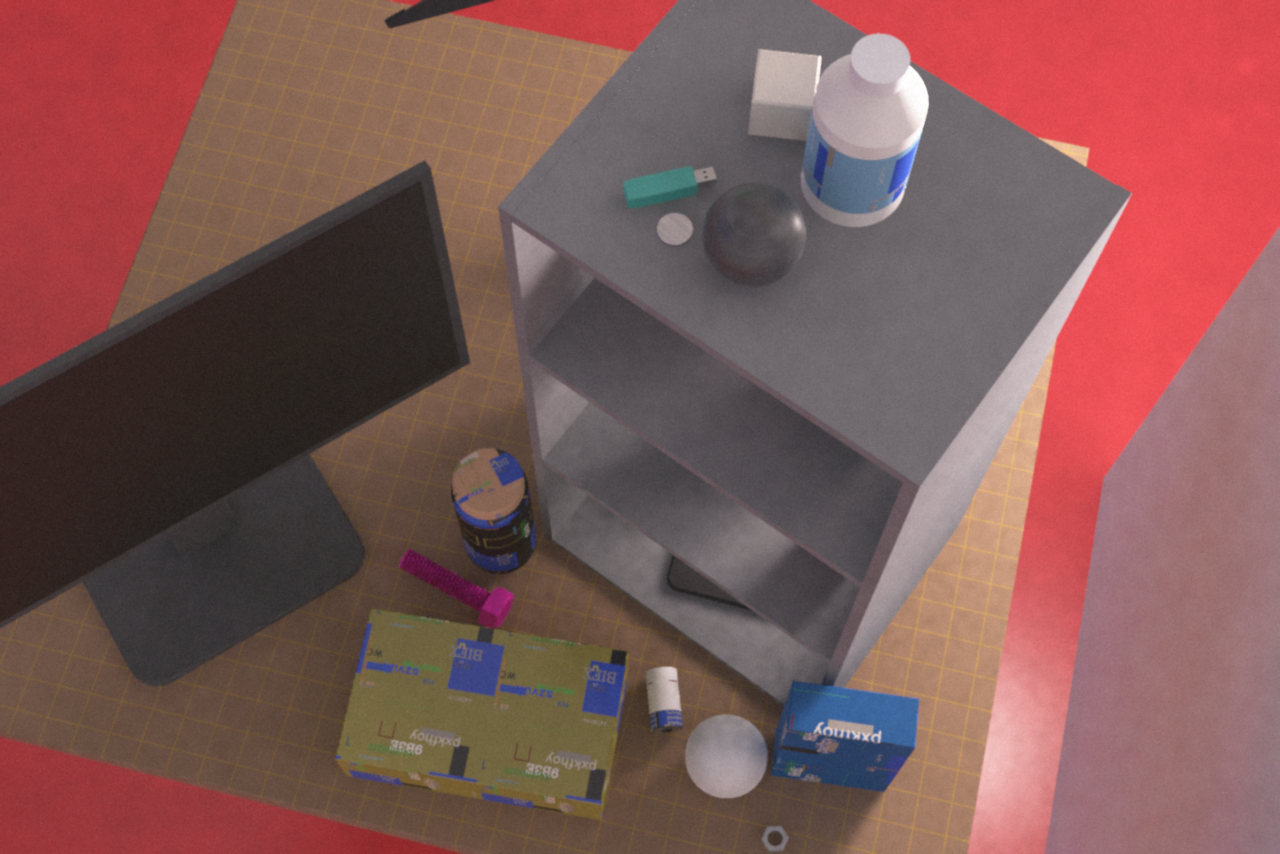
Can you tell if the bottle at (863, 133) is more than 0.62 m away from the camera? Write 1 for yes and 0 for no. -> 1
Can you tell if the box at (484, 713) is more than 2 m away from the camera? Write 1 for yes and 0 for no. -> 0
Can you tell if the nut at (780, 833) is more than 0.8 m away from the camera? Write 1 for yes and 0 for no. -> 1
Can you tell if the cube at (783, 94) is more than 0.61 m away from the camera? Write 1 for yes and 0 for no. -> 1
